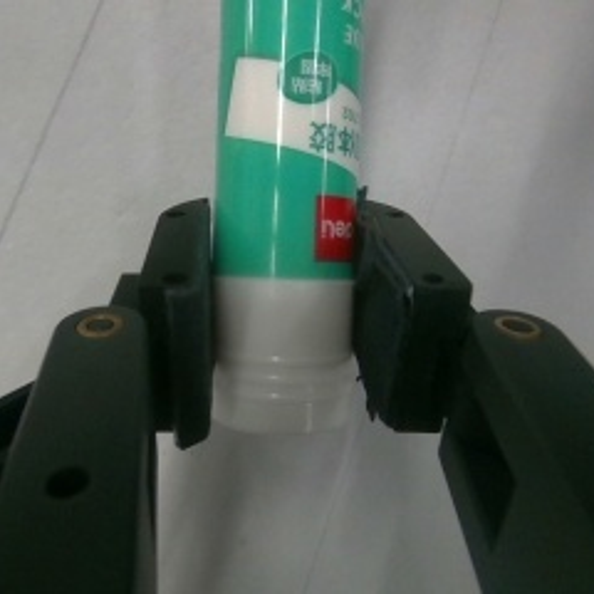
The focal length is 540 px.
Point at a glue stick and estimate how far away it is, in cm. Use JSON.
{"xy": [290, 40], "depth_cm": 7.6}
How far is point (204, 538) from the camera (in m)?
0.118
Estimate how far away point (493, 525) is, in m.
0.065
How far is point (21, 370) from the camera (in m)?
0.121
